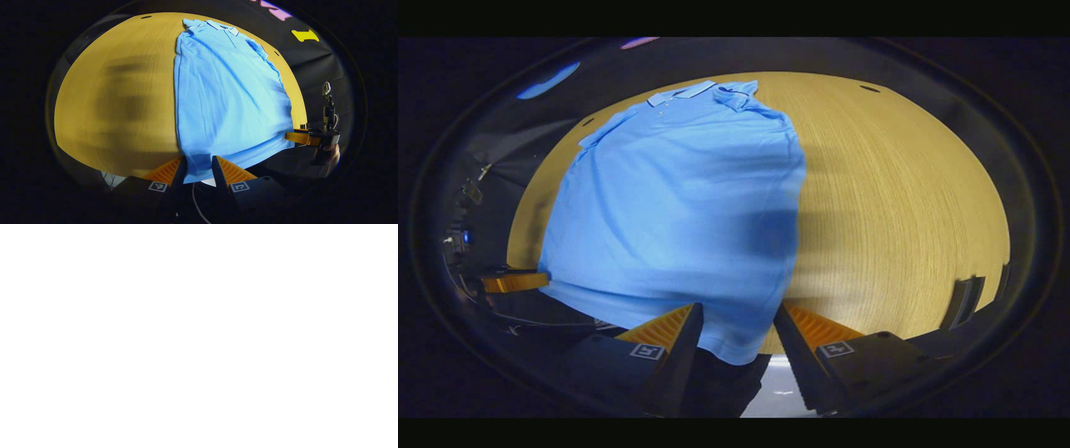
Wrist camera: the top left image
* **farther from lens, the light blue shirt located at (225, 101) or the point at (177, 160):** The light blue shirt located at (225, 101).
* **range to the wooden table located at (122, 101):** 12.4 cm.
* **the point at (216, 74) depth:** 18.4 cm.
